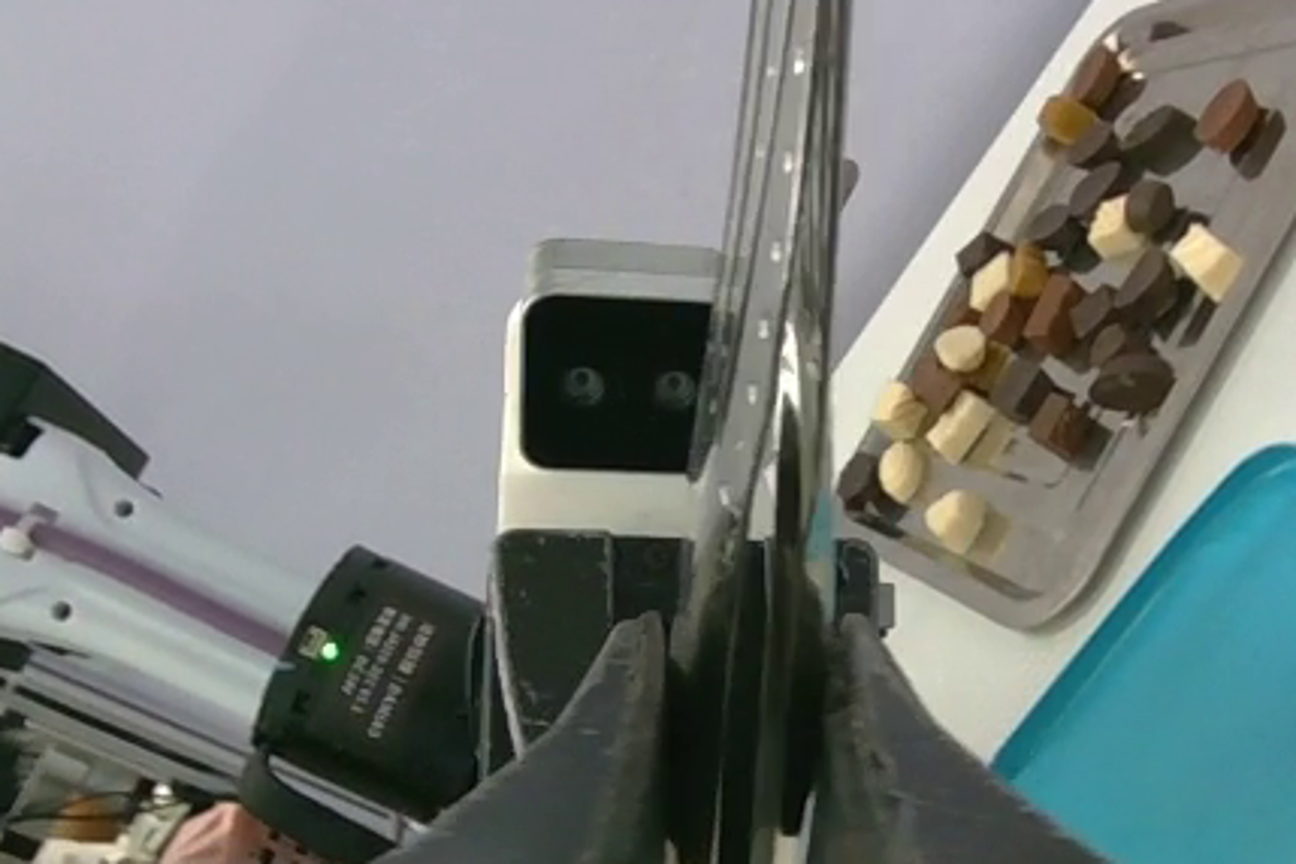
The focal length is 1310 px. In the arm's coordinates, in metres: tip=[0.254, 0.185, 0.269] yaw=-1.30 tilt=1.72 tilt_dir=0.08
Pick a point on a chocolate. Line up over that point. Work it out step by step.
Chocolate: pixel (1131, 385)
Going straight down, the gripper lands: below the picture
Error right in the picture ≈ -0.057 m
Error up in the picture ≈ 0.362 m
Picture right, in the arm's axes = (cos(yaw), sin(yaw)) = (cos(-1.30), sin(-1.30)) = (0.267, -0.964)
Picture up, in the arm's axes = (-sin(yaw), cos(yaw)) = (0.964, 0.267)
Move = error right · picture right + error up · picture up = -0.057 · (0.267, -0.964) + 0.362 · (0.964, 0.267) = (0.334, 0.152) m
Goal = tip + move = (0.254, 0.185) + (0.334, 0.152) = (0.588, 0.337) m
Distance to move = √(0.334² + 0.152²) = 0.367 m
Lined up before moving (within 0.02 m)? 0.367 ≥ 0.02, so no
